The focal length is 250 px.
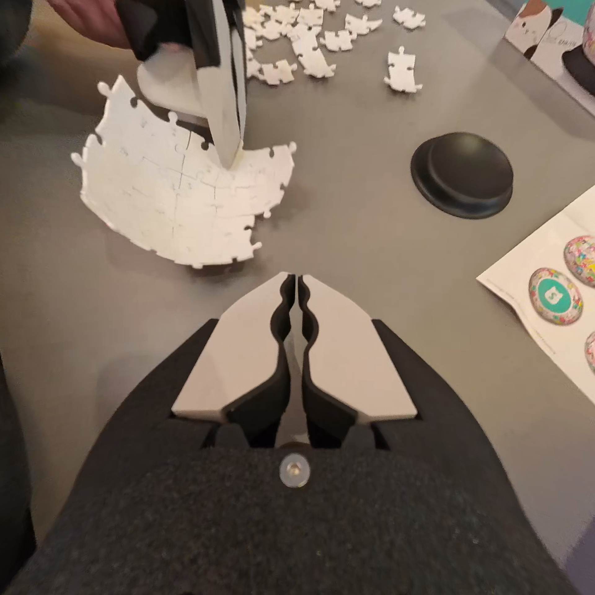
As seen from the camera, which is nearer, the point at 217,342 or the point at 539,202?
the point at 217,342

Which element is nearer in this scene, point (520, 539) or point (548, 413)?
point (520, 539)

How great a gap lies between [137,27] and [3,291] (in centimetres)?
18.3

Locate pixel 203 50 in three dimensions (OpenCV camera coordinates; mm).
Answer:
(-54, -142, 143)

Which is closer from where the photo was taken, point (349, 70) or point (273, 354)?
point (273, 354)

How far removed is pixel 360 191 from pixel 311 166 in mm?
48

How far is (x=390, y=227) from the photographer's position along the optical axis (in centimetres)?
20.3

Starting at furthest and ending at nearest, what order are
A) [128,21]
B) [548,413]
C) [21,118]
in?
[21,118]
[548,413]
[128,21]

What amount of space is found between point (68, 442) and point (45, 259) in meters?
0.124

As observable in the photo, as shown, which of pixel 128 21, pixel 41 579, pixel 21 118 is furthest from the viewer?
pixel 21 118

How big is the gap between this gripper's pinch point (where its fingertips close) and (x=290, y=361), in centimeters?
5.8

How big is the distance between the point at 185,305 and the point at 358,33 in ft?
1.132

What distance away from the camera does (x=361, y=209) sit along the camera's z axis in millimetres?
207

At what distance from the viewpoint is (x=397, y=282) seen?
18.9cm

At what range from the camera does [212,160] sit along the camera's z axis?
0.620 ft

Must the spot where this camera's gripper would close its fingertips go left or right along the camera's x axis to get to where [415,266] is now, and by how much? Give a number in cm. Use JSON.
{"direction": "right", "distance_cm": 9.2}

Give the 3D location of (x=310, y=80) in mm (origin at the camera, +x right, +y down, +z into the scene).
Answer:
(14, -217, 250)

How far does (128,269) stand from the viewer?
17.8 cm

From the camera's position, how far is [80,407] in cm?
14.9

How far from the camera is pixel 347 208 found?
0.206 metres

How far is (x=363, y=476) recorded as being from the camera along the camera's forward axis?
0.159ft

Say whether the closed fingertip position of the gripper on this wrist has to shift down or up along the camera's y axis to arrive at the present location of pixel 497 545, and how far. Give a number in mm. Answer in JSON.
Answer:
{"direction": "down", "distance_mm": 51}

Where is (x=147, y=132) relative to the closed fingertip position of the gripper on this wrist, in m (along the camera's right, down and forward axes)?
(-0.100, -0.101, 0.025)

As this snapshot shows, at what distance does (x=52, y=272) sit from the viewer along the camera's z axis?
173mm

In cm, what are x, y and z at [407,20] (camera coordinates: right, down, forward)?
(12.6, -31.8, 28.7)

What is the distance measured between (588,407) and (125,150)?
0.349m

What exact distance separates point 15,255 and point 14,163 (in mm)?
85
